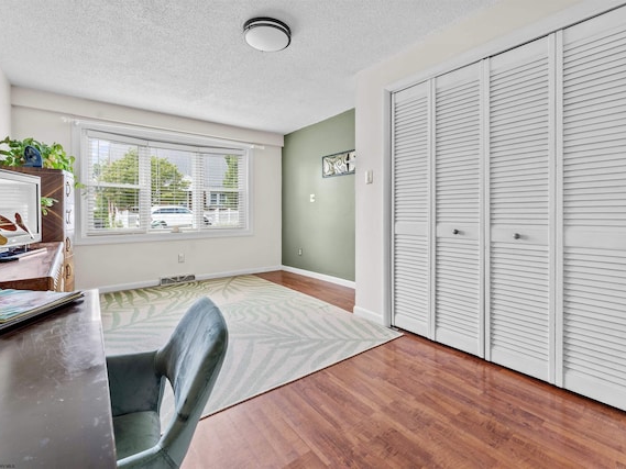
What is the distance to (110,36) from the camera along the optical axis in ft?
8.06

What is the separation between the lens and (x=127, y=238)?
168 inches

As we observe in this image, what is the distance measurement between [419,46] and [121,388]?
2.88 metres

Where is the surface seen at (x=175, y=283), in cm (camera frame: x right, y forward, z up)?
(-195, 458, -71)

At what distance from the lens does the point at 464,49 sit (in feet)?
7.34

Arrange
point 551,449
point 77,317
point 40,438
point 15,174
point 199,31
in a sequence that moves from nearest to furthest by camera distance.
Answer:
point 40,438, point 77,317, point 551,449, point 15,174, point 199,31

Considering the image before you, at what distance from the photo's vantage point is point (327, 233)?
4.81m

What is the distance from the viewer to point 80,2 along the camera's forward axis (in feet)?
6.82

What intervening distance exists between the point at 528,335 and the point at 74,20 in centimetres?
372

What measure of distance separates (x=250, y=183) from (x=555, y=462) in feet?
15.9

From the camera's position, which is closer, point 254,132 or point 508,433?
point 508,433

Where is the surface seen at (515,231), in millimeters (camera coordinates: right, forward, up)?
(1319, 2050, 21)

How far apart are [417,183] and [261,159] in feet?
11.3

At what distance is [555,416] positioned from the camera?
5.30 feet

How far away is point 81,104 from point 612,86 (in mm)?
4838

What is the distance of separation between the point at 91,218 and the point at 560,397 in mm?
4880

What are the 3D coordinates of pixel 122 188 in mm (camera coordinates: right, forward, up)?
(-2495, 4247, 606)

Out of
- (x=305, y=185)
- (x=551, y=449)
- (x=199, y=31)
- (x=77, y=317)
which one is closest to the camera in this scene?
(x=77, y=317)

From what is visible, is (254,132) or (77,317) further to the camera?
(254,132)

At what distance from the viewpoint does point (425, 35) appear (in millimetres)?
2417

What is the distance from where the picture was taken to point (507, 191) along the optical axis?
2.09 m

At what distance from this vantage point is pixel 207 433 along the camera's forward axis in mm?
1549
